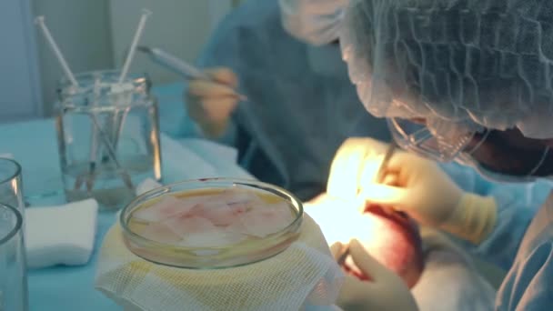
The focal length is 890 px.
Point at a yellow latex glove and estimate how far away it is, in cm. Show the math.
Pixel: (413, 189)
Edges: (336, 155), (493, 225)
Span in the image = √((493 - 336)² + (225 - 155)²) = 172 px
Physical span ≈ 14.8 cm
Depth = focal length · physical span / span in the image = 890 · 14.8 / 172 = 76.6 cm
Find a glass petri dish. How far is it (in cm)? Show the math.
Pixel: (210, 253)
Edges: (123, 233), (301, 222)
Span in the image = √((301 - 123)² + (233 - 222)²) = 178 px
Physical span ≈ 9.2 cm
Depth = focal length · physical span / span in the image = 890 · 9.2 / 178 = 46.0 cm
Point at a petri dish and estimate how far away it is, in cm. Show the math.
Pixel: (219, 244)
Edges: (121, 227), (301, 220)
Span in the image = √((301 - 121)² + (227 - 220)²) = 180 px
Physical span ≈ 9.5 cm
Depth = focal length · physical span / span in the image = 890 · 9.5 / 180 = 47.0 cm
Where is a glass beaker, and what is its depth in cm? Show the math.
Pixel: (107, 136)
Edges: (104, 209), (107, 71)
Span in the image = √((107 - 104)² + (209 - 71)²) = 138 px
Physical span ≈ 10.2 cm
Depth = focal length · physical span / span in the image = 890 · 10.2 / 138 = 65.8 cm
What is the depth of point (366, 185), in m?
0.737
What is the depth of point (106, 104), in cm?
64.9
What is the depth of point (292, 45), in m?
0.899
